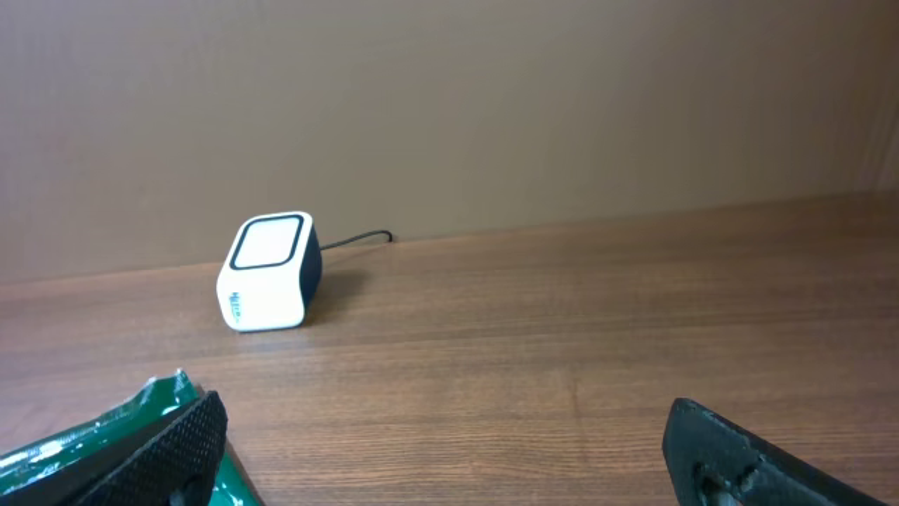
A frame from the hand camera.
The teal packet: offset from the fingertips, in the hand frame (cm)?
Left: 30.2 cm, down: 20.8 cm and forward: 16.7 cm

